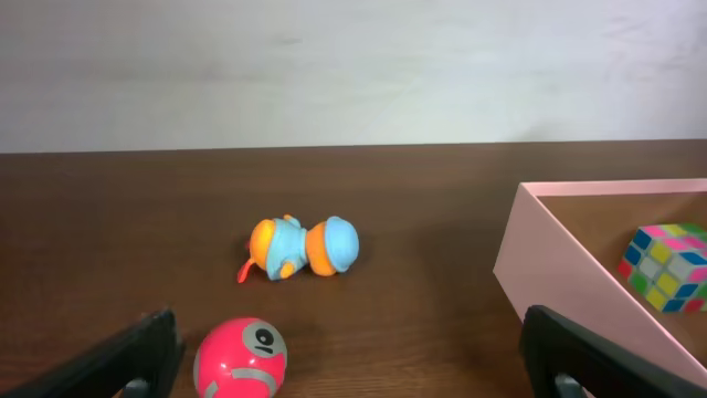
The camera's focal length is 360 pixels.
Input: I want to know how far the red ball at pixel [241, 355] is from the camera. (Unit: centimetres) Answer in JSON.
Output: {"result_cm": 21.3}
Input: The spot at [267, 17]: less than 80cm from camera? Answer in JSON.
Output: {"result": true}
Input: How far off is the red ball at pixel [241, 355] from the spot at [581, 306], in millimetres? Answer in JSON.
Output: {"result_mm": 211}
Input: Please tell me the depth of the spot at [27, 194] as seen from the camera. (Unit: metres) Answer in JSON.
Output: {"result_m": 0.473}
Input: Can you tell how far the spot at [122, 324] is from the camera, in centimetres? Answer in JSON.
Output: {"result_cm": 29.8}
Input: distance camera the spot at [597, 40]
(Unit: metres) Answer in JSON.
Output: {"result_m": 0.583}
